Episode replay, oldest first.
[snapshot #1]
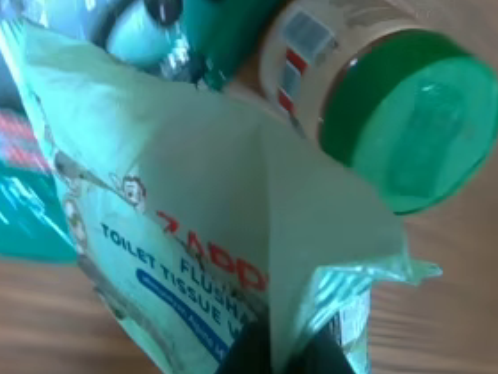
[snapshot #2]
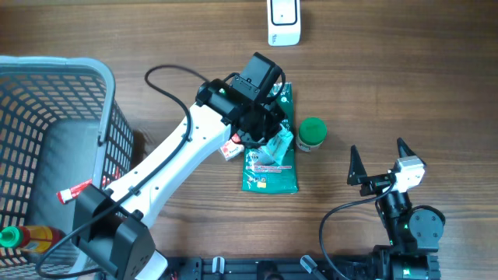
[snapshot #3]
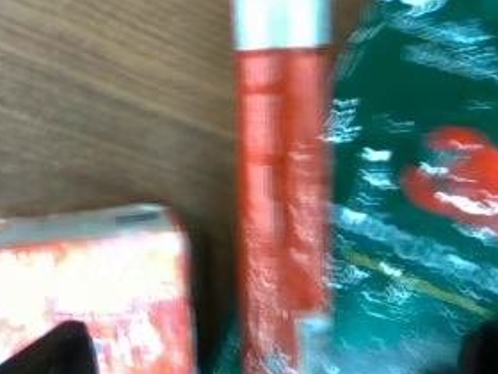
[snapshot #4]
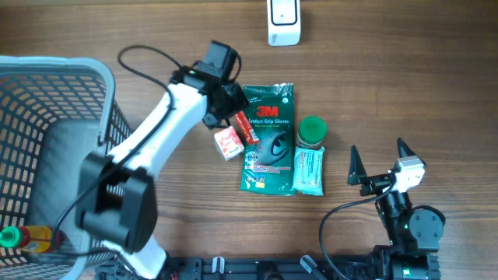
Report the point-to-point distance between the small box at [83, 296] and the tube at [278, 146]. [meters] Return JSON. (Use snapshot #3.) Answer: {"result_m": 0.067}
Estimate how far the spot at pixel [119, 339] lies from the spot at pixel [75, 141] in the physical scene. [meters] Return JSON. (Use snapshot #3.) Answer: {"result_m": 0.058}
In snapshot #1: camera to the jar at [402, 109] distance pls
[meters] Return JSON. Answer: {"result_m": 0.188}
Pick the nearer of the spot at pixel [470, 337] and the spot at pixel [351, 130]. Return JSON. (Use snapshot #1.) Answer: {"result": "spot at pixel [351, 130]"}
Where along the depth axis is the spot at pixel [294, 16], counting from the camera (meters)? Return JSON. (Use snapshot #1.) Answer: {"result_m": 0.225}
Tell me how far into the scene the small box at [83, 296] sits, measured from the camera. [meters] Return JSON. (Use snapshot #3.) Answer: {"result_m": 0.162}
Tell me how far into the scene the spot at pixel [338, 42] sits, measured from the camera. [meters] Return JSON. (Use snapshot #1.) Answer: {"result_m": 0.200}
